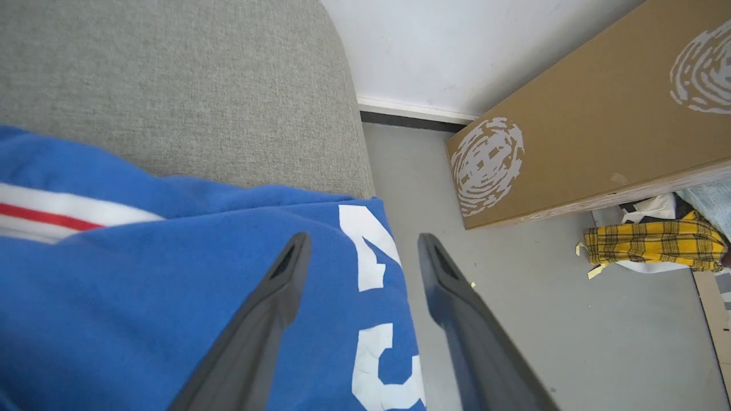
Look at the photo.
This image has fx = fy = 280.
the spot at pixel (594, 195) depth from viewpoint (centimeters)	45.0
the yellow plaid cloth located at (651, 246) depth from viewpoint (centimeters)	75.3
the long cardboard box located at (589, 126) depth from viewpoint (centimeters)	44.9
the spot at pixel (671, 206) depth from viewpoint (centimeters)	73.5
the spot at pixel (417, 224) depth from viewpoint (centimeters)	63.4
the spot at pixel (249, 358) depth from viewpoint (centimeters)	6.1
